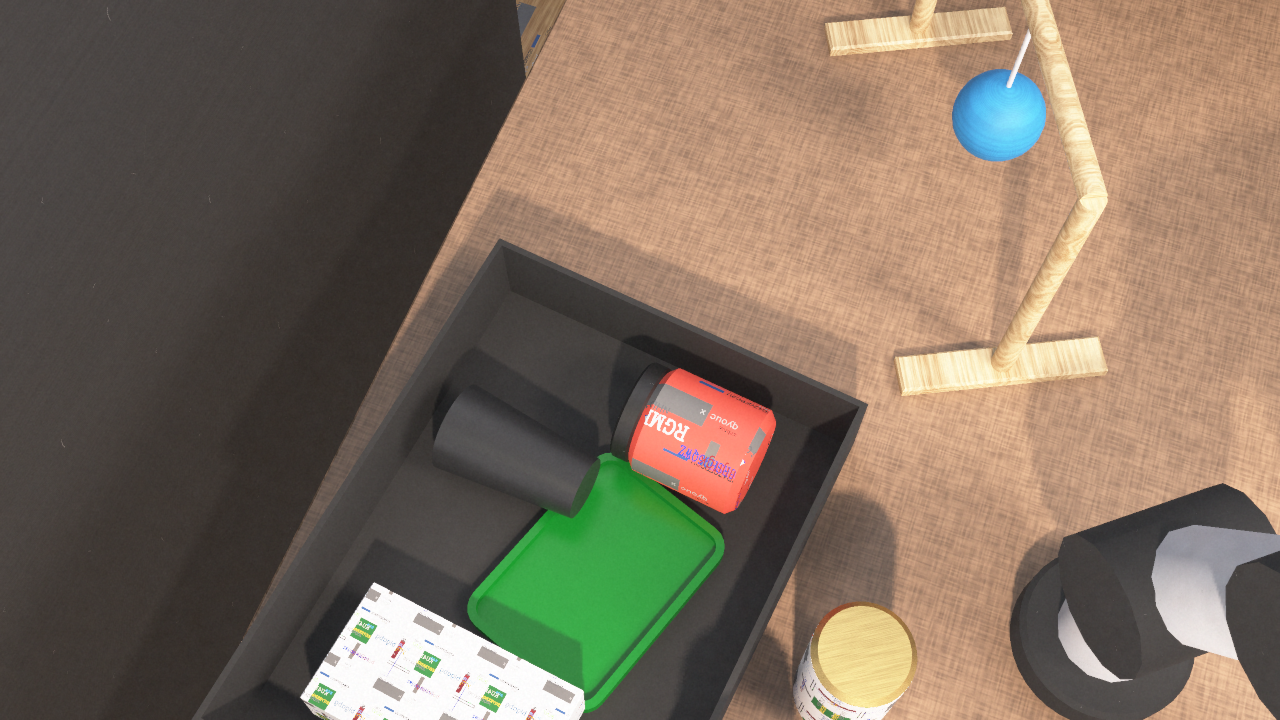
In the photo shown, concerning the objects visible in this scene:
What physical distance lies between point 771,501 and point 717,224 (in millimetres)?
242

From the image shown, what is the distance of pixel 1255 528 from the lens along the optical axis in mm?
783

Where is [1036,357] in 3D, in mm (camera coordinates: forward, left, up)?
(1042, -305, 2)

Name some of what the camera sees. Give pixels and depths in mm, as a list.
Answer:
- can (855, 664): 832 mm
- jar (692, 436): 940 mm

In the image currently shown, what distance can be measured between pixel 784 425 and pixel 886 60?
0.360m

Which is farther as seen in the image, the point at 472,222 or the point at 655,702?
the point at 472,222

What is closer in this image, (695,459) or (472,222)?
(695,459)

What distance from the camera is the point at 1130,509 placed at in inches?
39.43

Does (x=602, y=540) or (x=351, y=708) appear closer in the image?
(x=351, y=708)

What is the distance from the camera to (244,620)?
62.47 inches

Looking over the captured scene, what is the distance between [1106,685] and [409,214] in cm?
104.7

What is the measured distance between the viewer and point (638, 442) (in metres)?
0.951

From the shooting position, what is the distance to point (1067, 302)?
1.075 metres

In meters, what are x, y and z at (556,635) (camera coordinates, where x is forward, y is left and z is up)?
(0.958, 0.059, -0.195)

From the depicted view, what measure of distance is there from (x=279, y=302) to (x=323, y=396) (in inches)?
8.86

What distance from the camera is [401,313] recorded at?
1.762 metres

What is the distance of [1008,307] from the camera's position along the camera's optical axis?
107.4 cm

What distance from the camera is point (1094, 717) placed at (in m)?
0.908
